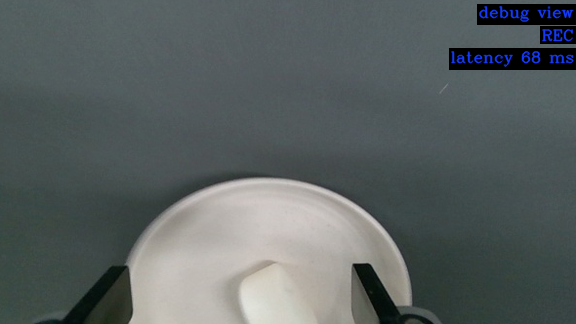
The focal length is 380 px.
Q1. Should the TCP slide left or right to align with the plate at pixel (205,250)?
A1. Left

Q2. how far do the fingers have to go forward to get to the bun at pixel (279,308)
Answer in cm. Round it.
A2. 11 cm

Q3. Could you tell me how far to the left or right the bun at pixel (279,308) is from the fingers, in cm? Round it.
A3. Right: 2 cm

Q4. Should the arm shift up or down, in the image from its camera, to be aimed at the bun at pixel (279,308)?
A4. Down

